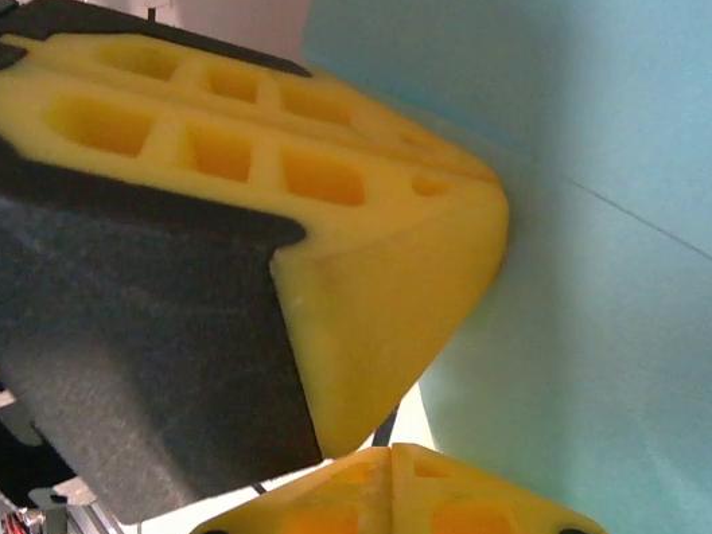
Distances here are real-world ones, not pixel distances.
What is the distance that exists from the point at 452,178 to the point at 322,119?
2.4 centimetres

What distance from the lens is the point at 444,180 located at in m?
0.069

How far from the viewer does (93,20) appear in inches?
3.11

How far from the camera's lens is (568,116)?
7.2cm

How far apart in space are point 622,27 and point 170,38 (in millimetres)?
64

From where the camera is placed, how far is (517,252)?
0.081 m

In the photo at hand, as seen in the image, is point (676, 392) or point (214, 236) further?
point (676, 392)

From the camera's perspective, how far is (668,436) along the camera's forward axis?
7.0 cm

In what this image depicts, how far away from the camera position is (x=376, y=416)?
68 mm

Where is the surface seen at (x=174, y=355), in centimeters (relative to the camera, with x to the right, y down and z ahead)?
(-1.8, 0.9, 5.4)

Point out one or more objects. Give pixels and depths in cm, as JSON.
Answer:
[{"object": "paper", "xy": [622, 301], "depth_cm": 7.1}]

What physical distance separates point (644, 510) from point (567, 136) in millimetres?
55

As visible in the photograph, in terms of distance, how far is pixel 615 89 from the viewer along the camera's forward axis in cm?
6.7

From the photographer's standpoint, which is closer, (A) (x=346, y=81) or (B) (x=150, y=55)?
(B) (x=150, y=55)

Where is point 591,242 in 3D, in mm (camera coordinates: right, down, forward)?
(33, -3, 73)

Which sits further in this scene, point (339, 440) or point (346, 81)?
point (346, 81)

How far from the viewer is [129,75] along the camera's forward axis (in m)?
0.069

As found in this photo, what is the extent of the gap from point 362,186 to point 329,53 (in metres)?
0.048
